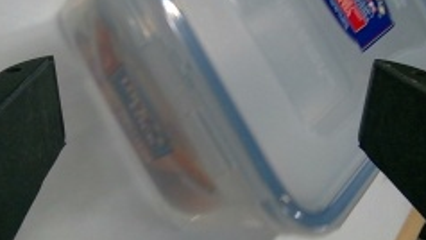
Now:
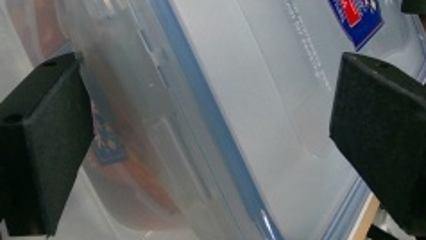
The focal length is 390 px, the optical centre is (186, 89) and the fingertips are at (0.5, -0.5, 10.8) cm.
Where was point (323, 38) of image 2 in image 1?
[326, 43]
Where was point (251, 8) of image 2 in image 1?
[259, 26]
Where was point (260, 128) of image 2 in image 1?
[269, 116]
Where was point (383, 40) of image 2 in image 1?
[395, 40]
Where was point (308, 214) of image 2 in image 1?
[317, 181]
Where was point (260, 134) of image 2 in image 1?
[269, 121]
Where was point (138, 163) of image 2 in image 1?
[181, 153]
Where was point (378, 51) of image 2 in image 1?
[388, 50]
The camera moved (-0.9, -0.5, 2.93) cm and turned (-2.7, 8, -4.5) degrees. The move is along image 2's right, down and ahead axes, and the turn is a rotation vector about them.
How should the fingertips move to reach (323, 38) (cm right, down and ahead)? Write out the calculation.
In image 1: (326, 43)
Lens distortion: small
Without the rotation = (326, 43) rotated by (2.7, -8, 4.5) degrees = (271, 35)
Parallax in x = 271 - 323 = -52 px
Pixels from centre = 271 - 186 = 85 px
Depth = (focal length × move right - pixels from centre × move ahead) / parallax = (390 × (-0.9) - 85 × 2.93) / (-52) = (-351 - 249.05) / (-52) = -600.05 / (-52) = 11.5 cm
Right of the camera = (x - centre x) × depth / focal length = (323 - 186) × 11.5 / 390 = 4.0 cm
Down from the camera = (y - centre y) × depth / focal length = (38 - 89) × 11.5 / 390 = -1.5 cm
From the fingertips = (right, down, depth) - fingertips = (4.0, -1.5, 11.5) - (0.5, -0.5, 10.8) = (3.5, -1.0, 0.7) cm
Between the fingers? maybe
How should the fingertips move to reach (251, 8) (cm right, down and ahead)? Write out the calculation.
In image 1: (259, 26)
Lens distortion: small
Without the rotation = (259, 26) rotated by (2.7, -8, 4.5) degrees = (210, 12)
Parallax in x = 210 - 251 = -41 px
Pixels from centre = 210 - 186 = 24 px
Depth = (focal length × move right - pixels from centre × move ahead) / parallax = (390 × (-0.9) - 24 × 2.93) / (-41) = (-351 - 70.32) / (-41) = -421.32 / (-41) = 10.3 cm
Right of the camera = (x - centre x) × depth / focal length = (251 - 186) × 10.3 / 390 = 1.7 cm
Down from the camera = (y - centre y) × depth / focal length = (8 - 89) × 10.3 / 390 = -2.1 cm
From the fingertips = (right, down, depth) - fingertips = (1.7, -2.1, 10.3) - (0.5, -0.5, 10.8) = (1.2, -1.6, -0.5) cm
Between the fingers? maybe
